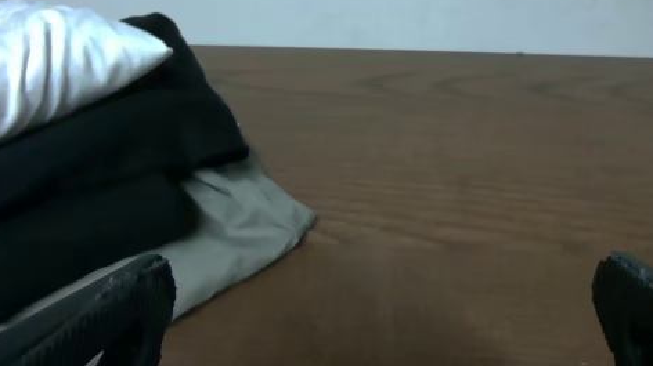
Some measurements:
[INFO] required lateral move for the fabric seen at [38, 57]: left
[INFO] approach-axis distance from the fingertips to the fabric seen at [38, 57] (inches): 6
